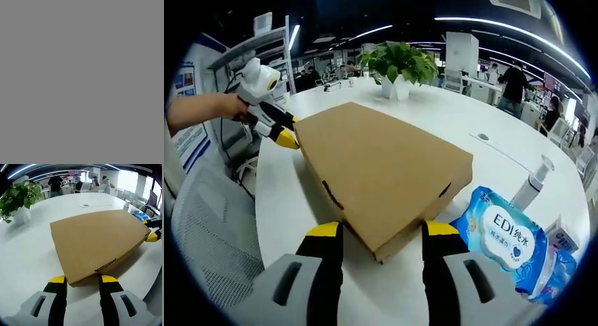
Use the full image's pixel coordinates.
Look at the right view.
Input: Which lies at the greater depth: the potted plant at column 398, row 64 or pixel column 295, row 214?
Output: The potted plant at column 398, row 64.
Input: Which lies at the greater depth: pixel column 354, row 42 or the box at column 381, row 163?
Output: Pixel column 354, row 42.
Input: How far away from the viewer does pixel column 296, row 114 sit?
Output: Around 60.2 centimetres.
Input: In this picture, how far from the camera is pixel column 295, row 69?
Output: Around 453.8 centimetres.
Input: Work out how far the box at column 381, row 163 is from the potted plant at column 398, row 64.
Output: Around 54.6 centimetres.
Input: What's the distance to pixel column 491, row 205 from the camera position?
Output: Around 14.8 centimetres.
